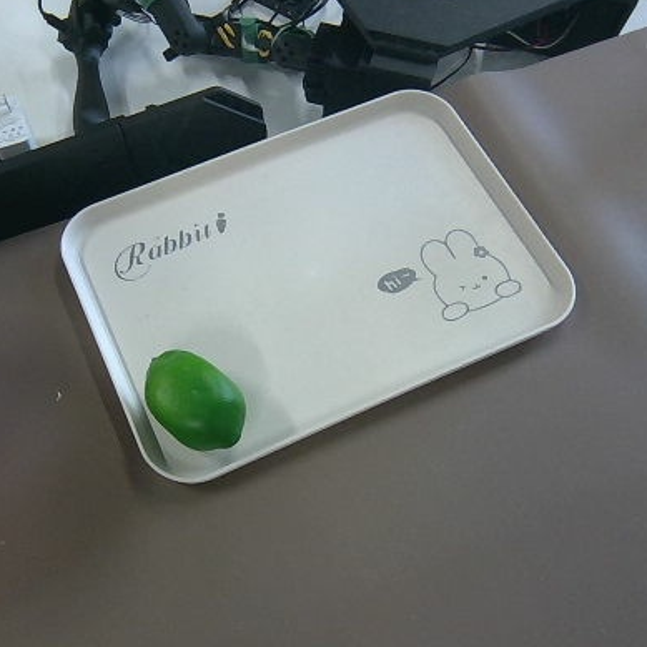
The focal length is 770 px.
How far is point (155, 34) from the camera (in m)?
0.77
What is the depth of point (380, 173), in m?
0.57
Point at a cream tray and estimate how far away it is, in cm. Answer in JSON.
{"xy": [316, 265], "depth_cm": 53.9}
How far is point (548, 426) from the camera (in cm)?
48.7
